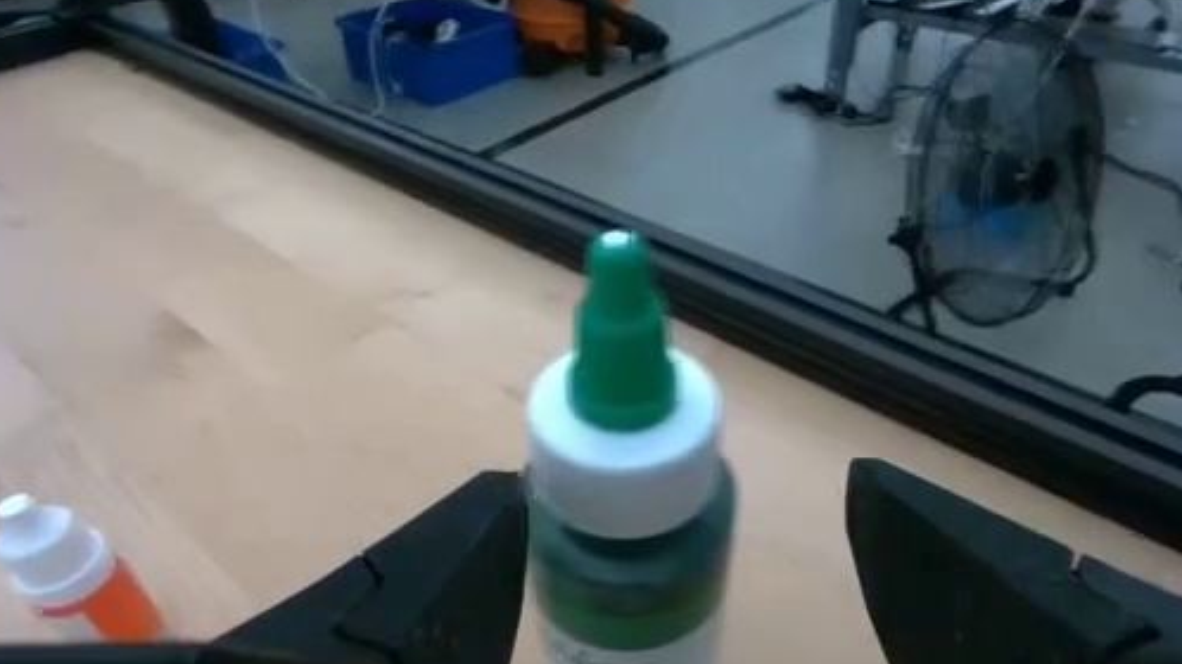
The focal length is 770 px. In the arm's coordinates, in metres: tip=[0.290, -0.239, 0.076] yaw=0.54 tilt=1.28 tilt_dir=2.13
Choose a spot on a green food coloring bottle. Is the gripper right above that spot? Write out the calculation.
Green food coloring bottle: pixel (618, 565)
Where the gripper would land: (693, 489)
Gap right in the image ≈ -0.011 m
Gap up in the image ≈ -0.005 m
Image right, in the arm's axes = (cos(yaw), sin(yaw)) = (cos(0.54), sin(0.54)) = (0.858, 0.514)
Image up, in the arm's axes = (-sin(yaw), cos(yaw)) = (-0.514, 0.858)
Move = gap right × image right + gap up × image up = -0.011 × (0.858, 0.514) + (-0.005) × (-0.514, 0.858) = (-0.007, -0.010) m
Goal = tip + move = (0.290, -0.239) + (-0.007, -0.010) = (0.283, -0.249) m
Length of the move = √((-0.007)² + (-0.010)²) = 0.012 m
Lined up (within 0.02 m)? 0.012 < 0.02, so yes
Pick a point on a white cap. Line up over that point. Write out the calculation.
White cap: pixel (70, 572)
Where the gripper would land: (693, 489)
Gap right in the image ≈ -0.131 m
Gap up in the image ≈ 0.026 m, after correcting for the viewing angle (in raw pixels, the point is below the landing spot)
Image right, in the arm's axes = (cos(yaw), sin(yaw)) = (cos(0.54), sin(0.54)) = (0.858, 0.514)
Image up, in the arm's axes = (-sin(yaw), cos(yaw)) = (-0.514, 0.858)
Move = gap right × image right + gap up × image up = -0.131 × (0.858, 0.514) + 0.026 × (-0.514, 0.858) = (-0.126, -0.045) m
Goal = tip + move = (0.290, -0.239) + (-0.126, -0.045) = (0.164, -0.284) m
Length of the move = √((-0.126)² + (-0.045)²) = 0.134 m
Lined up to begin with (within 0.02 m)? 0.134 ≥ 0.02, so no
